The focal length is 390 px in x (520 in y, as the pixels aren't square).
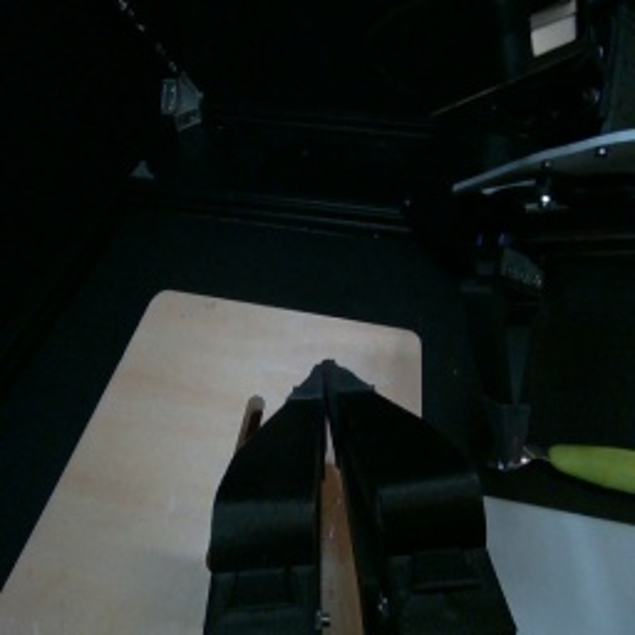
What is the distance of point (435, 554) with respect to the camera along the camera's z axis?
71 millimetres

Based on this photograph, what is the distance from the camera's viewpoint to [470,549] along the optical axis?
0.071 metres

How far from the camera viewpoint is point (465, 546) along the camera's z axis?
0.235ft

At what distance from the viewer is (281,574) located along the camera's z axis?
0.229 feet

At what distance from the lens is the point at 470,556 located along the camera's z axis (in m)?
0.071

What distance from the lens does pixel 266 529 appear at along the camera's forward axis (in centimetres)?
7.0

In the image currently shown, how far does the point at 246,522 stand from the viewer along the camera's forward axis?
7.0 cm
